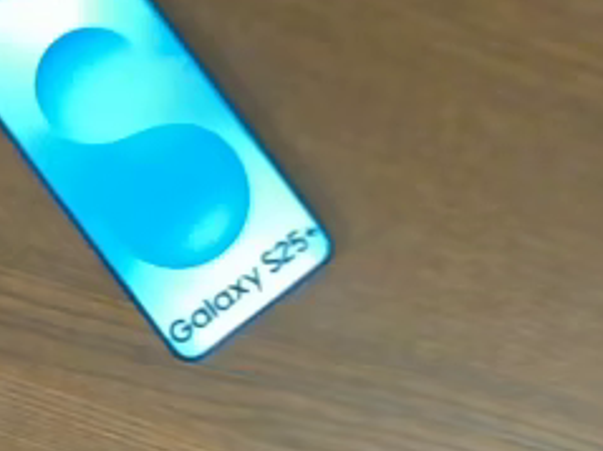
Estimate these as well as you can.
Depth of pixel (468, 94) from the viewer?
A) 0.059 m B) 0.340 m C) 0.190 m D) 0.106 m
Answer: B
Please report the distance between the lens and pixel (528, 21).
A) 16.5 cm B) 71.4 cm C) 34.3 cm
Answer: C
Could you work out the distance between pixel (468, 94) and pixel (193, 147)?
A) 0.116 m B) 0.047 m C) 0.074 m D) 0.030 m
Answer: A
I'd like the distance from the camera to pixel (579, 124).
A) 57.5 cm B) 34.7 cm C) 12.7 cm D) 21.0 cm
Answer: B
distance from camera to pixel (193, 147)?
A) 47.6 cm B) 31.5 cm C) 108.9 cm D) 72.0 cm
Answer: B
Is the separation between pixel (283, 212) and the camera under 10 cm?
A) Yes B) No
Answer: B
